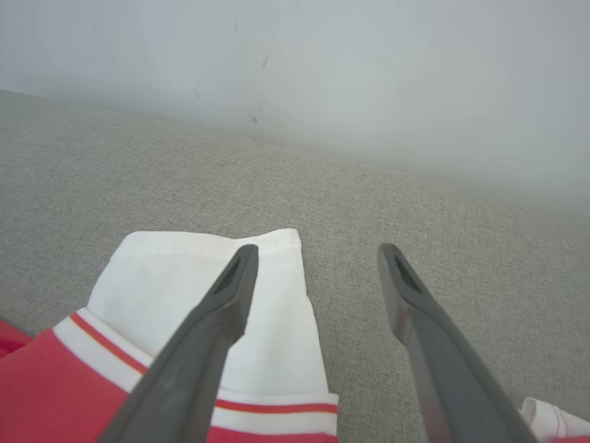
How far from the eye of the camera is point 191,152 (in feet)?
0.943

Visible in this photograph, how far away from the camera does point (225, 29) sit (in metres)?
0.360

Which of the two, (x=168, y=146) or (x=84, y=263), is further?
(x=168, y=146)

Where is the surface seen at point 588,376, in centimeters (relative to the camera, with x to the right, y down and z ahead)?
(16.9, 9.0, 15.3)

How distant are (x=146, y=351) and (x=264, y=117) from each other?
354 mm

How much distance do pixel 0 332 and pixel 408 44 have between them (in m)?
0.387

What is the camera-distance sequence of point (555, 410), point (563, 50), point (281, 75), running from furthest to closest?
point (281, 75)
point (563, 50)
point (555, 410)

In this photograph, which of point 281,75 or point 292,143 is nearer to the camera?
point 281,75

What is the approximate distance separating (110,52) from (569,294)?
59.4cm

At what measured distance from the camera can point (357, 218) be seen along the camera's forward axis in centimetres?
22.8

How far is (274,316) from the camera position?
175mm

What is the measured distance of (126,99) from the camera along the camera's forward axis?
51.2 centimetres

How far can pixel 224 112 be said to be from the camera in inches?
18.20

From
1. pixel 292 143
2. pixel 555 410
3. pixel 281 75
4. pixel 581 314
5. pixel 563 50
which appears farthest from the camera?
pixel 292 143

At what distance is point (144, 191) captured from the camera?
251mm

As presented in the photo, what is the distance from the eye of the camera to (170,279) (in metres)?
0.189

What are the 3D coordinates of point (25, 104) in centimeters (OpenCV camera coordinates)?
(-29.6, -12.8, 35.2)

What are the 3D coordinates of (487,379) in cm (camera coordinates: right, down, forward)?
(3.9, 3.2, 5.7)

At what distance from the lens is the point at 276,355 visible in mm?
163

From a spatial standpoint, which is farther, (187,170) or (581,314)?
(187,170)

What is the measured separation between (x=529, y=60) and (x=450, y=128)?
10.2cm

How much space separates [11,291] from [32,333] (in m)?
0.037

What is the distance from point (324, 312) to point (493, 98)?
298 mm
